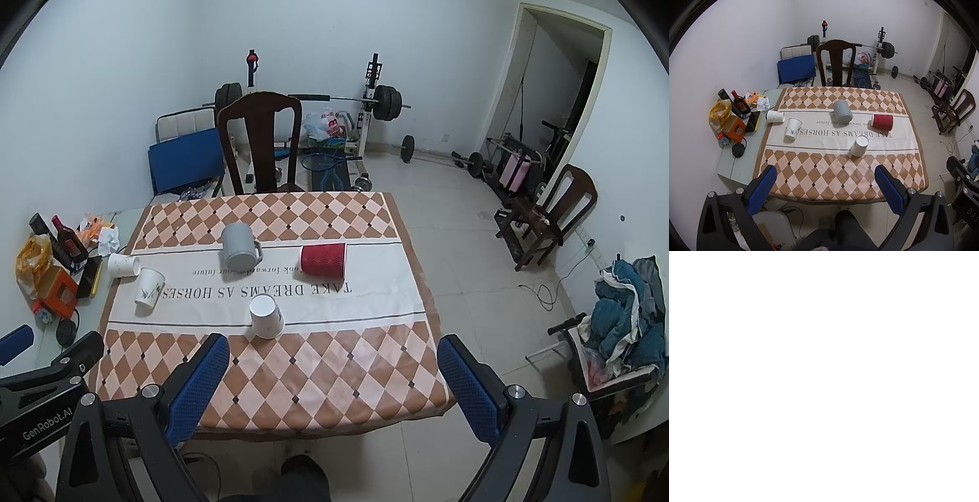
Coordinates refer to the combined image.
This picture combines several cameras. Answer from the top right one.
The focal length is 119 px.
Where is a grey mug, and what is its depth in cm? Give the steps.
Pixel: (842, 114)
Opposite edges: (837, 100), (847, 123)
Span in pixels = √((847 − 837)² + (123 − 100)²) = 25 px
Physical span ≈ 12.3 cm
Depth = focal length × physical span / span in pixels = 119 × 12.3 / 25 = 58.5 cm
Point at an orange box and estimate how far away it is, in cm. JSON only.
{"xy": [734, 129], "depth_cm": 49.6}
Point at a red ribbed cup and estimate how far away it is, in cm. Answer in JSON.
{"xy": [882, 122], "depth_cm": 52.2}
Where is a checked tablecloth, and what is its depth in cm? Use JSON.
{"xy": [824, 174], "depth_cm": 46.4}
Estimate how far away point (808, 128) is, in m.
0.59
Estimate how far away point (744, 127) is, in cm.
57.5
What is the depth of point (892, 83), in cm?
196.2
